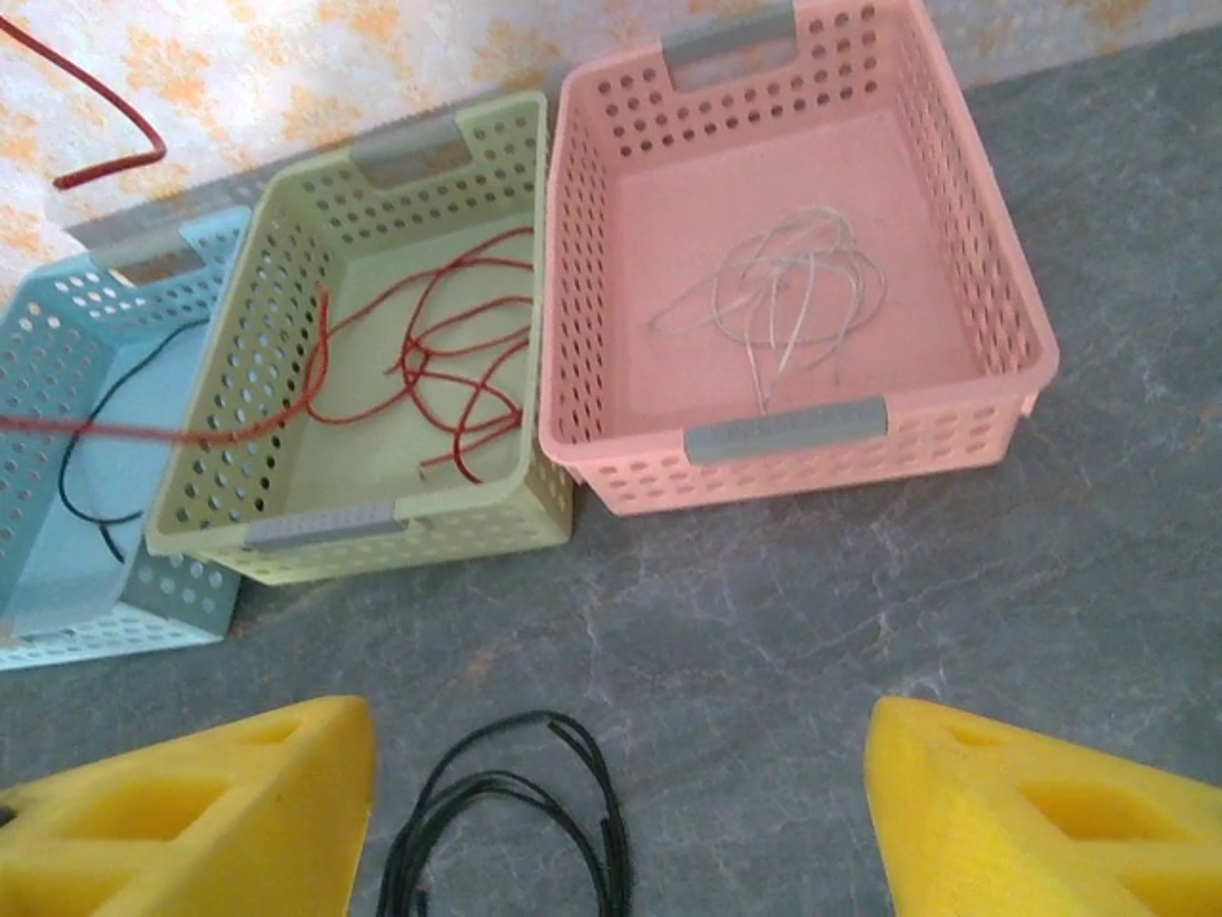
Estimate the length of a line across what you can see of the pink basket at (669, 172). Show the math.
Real size ≈ 21.2 cm
Edge pixels: (546, 282), (1008, 218)
Size in pixels = √((1008 - 546)² + (282 - 218)²) = 466 px
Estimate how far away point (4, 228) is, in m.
0.575
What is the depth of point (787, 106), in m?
0.481
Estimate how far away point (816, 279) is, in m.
0.431
